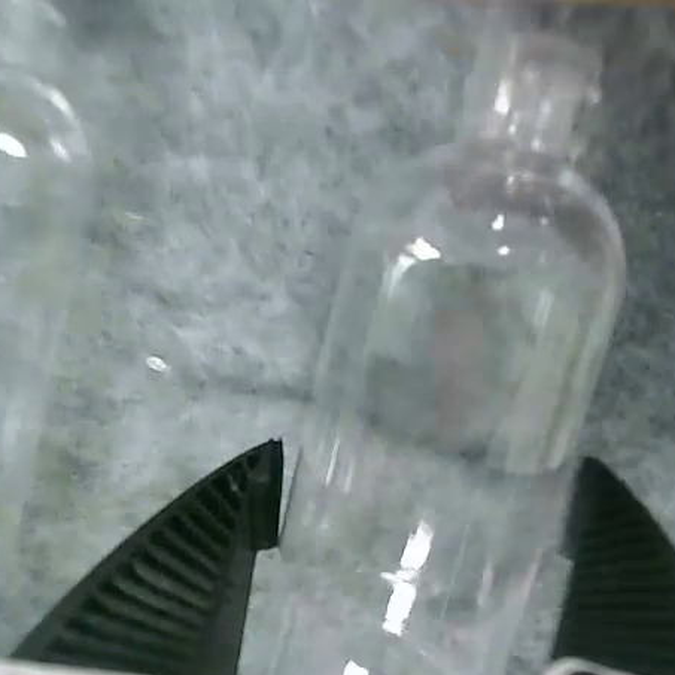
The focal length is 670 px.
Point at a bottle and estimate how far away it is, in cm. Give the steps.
Position in the image: (480, 294)
Opposite edges: (322, 352), (581, 422)
Apparent size = √((581 - 322)² + (422 - 352)²) = 268 px
Real size ≈ 5.2 cm
Distance from the camera = focal length × real size / apparent size = 670 × 5.2 / 268 = 13.0 cm
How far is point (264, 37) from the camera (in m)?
0.115
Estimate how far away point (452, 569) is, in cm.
14.2
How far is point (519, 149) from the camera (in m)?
0.117
